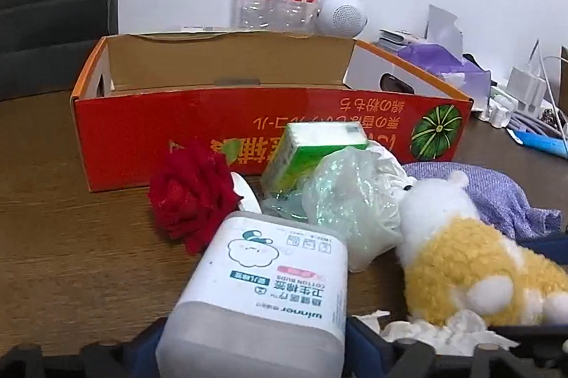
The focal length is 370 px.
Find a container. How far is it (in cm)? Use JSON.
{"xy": [254, 333], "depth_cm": 12.1}
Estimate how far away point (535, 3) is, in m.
0.58
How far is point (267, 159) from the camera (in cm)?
26.7
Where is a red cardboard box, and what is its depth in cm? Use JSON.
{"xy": [145, 94], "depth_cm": 20.7}
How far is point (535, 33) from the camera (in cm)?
63.8
